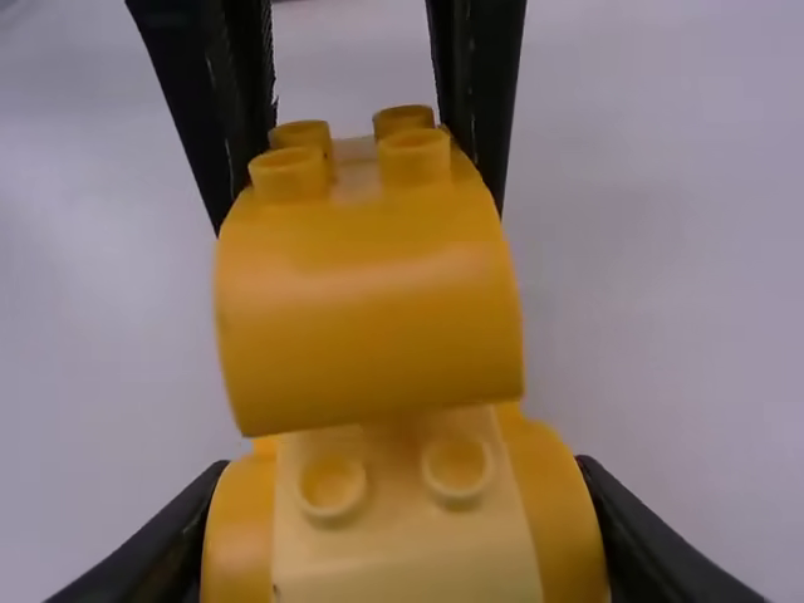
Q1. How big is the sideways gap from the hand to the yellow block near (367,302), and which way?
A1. 0.5cm left

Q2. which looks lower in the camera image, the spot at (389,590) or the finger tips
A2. the spot at (389,590)

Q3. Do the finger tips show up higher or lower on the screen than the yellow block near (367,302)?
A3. lower

